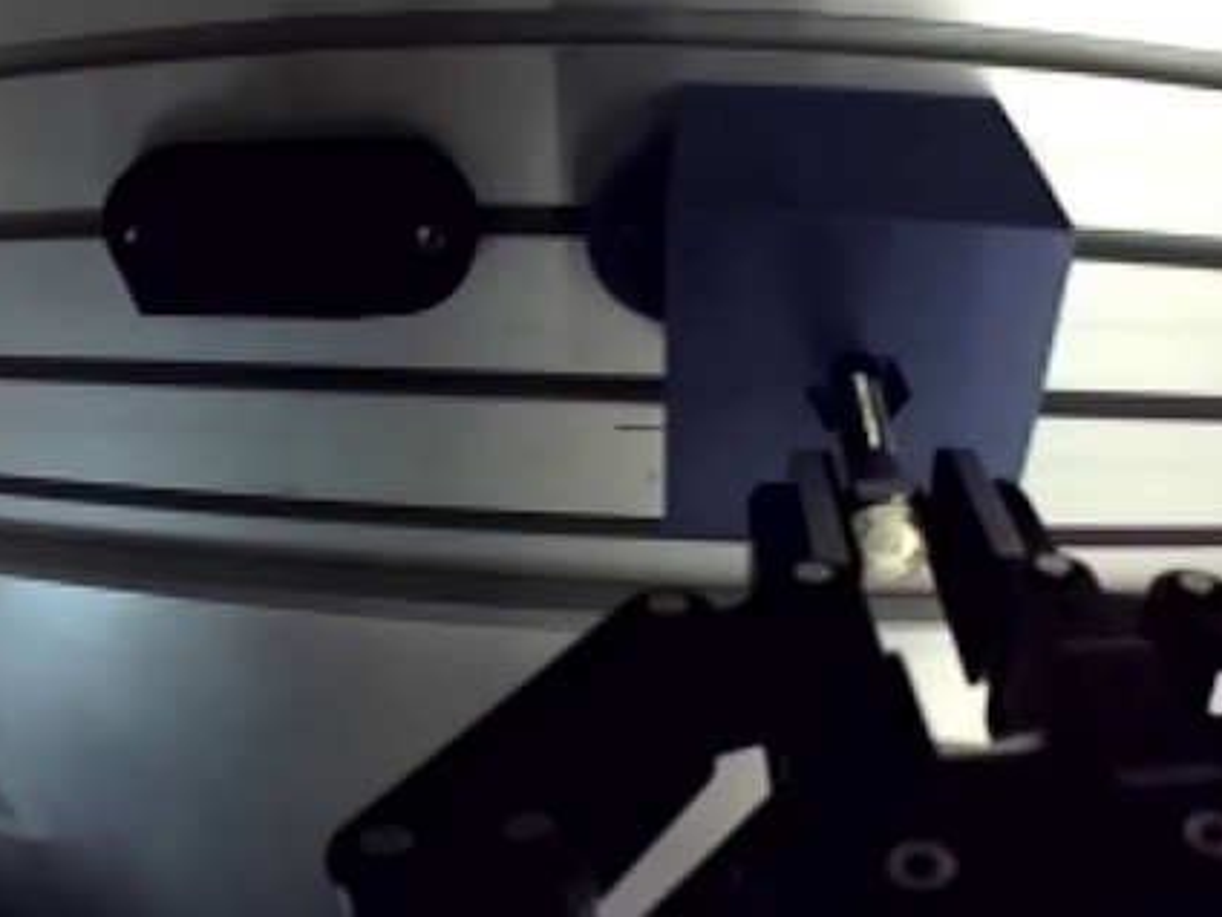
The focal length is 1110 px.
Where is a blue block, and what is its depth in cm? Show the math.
Position in the image: (770, 309)
Endpoints: (659, 321), (1076, 235)
Size in the image = sqrt((1076 - 659)^2 + (321 - 235)^2) = 426 px
True size: about 7.9 cm
Distance = focal length * true size / size in the image = 1110 * 7.9 / 426 = 20.6 cm
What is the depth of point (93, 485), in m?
0.334
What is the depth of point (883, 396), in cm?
19.9
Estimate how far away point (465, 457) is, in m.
0.316
